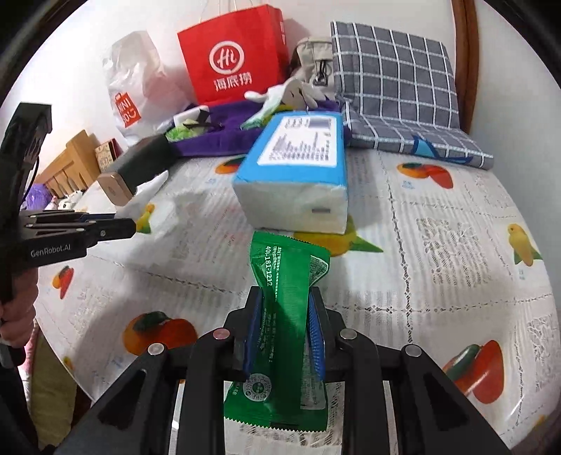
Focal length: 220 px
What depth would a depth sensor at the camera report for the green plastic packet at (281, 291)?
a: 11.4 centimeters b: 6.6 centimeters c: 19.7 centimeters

a

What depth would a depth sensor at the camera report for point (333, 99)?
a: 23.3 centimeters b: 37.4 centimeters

b

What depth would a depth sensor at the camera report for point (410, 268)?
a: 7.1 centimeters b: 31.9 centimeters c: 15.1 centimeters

c

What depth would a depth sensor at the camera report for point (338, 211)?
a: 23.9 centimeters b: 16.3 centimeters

b

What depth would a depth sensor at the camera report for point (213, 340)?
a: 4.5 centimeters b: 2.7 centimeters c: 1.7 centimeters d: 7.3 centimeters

d

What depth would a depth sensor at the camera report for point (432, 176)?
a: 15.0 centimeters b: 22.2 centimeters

b

